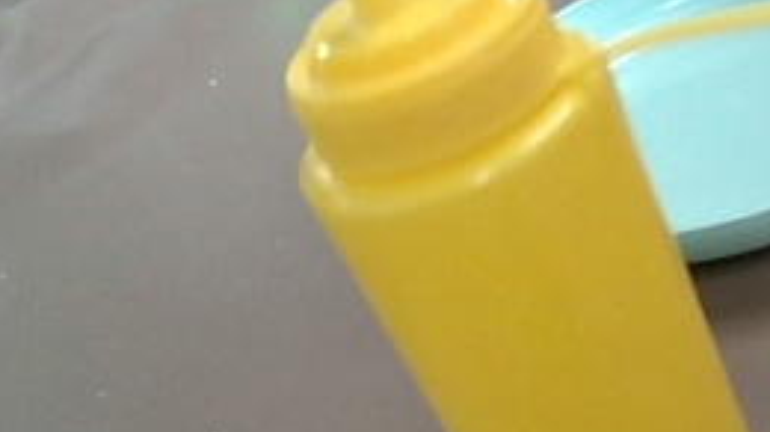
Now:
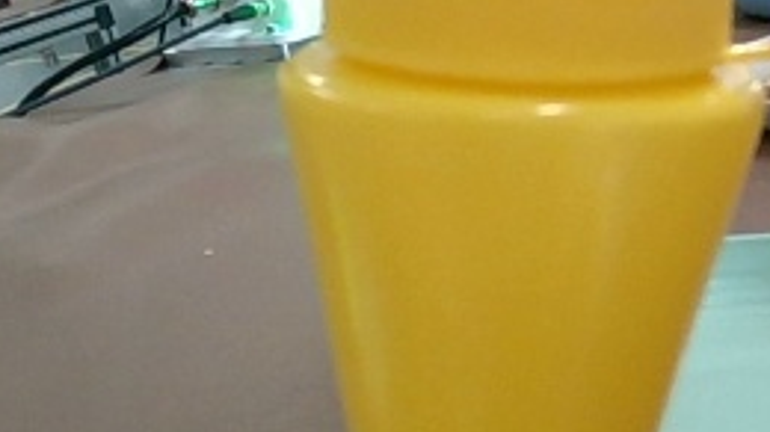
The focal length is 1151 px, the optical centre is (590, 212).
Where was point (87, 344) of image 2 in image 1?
[140, 183]
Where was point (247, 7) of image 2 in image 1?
out of view
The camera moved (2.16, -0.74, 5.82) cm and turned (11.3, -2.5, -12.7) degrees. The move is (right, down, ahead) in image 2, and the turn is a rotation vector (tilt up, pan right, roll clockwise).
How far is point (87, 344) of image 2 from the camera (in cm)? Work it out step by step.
In image 1: (140, 183)
Lens distortion: small
Without the rotation = (140, 183) rotated by (-11.3, 2.5, 12.7) degrees = (186, 316)
Disparity in x = 186 - 87 = 99 px
Pixels from centre = 186 - 590 = -404 px
Depth = (focal length * move right - pixels from centre * move ahead) / disparity = (1151 * 2.16 - (-404) * 5.82) / 99 = (2486.16 - (-2351.28)) / 99 = 4837.44 / 99 = 48.9 cm
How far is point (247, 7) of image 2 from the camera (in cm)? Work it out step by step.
In image 1: out of view, so can't triangulate
Estimated depth: about 108.1 cm
